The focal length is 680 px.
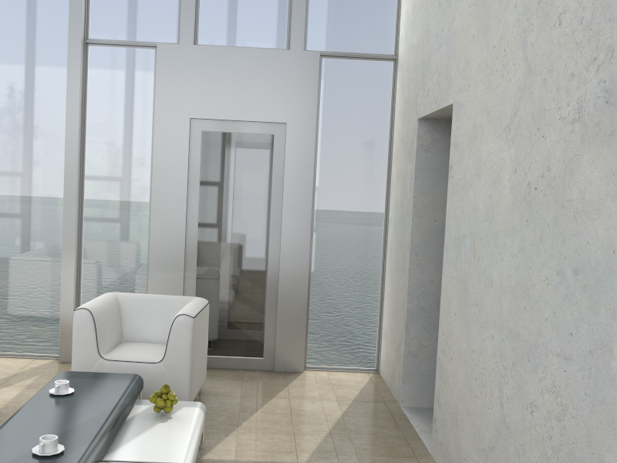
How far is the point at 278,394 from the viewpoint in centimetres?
517

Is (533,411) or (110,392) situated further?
(110,392)

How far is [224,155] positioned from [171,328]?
1783 millimetres

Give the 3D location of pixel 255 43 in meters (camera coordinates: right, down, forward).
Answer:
(-0.45, -1.58, 5.75)

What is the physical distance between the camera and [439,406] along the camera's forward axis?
404cm

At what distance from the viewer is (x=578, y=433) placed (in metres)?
2.34

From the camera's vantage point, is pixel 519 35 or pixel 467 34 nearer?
pixel 519 35

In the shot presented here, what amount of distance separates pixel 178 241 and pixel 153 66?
58.4 inches

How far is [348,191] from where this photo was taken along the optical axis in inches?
231

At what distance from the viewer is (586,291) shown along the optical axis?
2.33 metres

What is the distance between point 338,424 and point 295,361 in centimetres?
129

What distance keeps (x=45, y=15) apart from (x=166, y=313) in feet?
9.00

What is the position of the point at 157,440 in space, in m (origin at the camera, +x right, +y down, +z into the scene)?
(-0.75, 1.04, 3.37)

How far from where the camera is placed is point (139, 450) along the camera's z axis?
10.6 feet

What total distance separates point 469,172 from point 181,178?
2758 mm

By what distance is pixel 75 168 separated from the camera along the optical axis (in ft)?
18.4

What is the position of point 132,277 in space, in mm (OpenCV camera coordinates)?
(-1511, 393, 5797)

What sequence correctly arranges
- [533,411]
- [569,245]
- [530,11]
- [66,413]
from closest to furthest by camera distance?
1. [569,245]
2. [533,411]
3. [530,11]
4. [66,413]

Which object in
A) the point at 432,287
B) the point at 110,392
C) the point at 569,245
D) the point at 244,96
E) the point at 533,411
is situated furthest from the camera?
the point at 244,96

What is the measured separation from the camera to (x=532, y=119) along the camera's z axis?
112 inches

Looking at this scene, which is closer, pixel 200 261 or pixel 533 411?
pixel 533 411

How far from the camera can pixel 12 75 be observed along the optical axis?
5620 millimetres

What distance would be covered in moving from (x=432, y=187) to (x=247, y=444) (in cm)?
221
